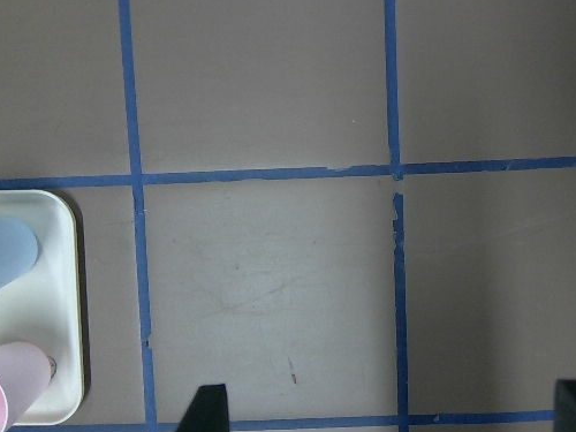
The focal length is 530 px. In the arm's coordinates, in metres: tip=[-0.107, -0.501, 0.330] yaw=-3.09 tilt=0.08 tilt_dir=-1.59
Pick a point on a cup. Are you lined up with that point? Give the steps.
Cup: at (6, 245)
Where the gripper would land: (361, 252)
Offset right in the image ≈ -0.297 m
Offset up in the image ≈ 0.017 m
Image right, in the arm's axes = (cos(yaw), sin(yaw)) = (cos(-3.09), sin(-3.09)) = (-0.999, -0.052)
Image up, in the arm's axes = (-sin(yaw), cos(yaw)) = (0.052, -0.999)
Move = offset right × image right + offset up × image up = -0.297 × (-0.999, -0.052) + 0.017 × (0.052, -0.999) = (0.298, -0.002) m
Goal = tip + move = (-0.107, -0.501) + (0.298, -0.002) = (0.191, -0.503) m
Distance to move = √(0.298² + (-0.002)²) = 0.298 m
Lined up (within 0.02 m)? 0.298 ≥ 0.02, so no
